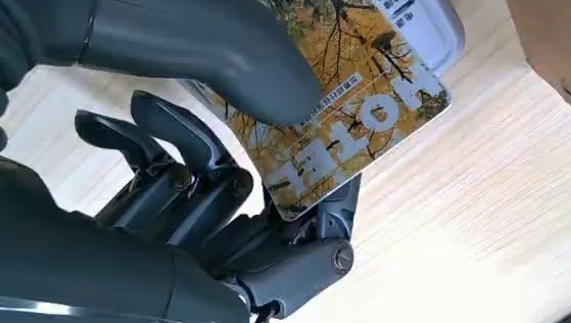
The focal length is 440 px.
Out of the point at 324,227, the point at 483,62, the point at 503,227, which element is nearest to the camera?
the point at 324,227

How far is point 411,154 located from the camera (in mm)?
212

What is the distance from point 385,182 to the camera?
0.219 m

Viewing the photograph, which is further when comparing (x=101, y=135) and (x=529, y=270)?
(x=529, y=270)

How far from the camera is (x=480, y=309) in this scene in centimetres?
32.1

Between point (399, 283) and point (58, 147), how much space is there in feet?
0.681

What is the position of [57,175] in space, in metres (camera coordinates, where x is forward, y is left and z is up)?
(0.190, 0.095, -0.006)

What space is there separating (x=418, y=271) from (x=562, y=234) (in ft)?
0.327

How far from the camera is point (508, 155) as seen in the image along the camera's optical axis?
223 mm

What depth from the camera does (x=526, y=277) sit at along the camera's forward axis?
304mm

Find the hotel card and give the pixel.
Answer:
[337, 104]

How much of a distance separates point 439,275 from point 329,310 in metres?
0.075

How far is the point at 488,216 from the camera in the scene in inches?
9.86

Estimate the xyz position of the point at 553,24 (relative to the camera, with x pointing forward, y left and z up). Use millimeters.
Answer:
(144, -91, 47)

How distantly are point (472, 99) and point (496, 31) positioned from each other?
3.2 cm

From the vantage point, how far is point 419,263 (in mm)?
268

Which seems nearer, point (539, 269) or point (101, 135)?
point (101, 135)

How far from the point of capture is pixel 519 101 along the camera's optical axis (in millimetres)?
203
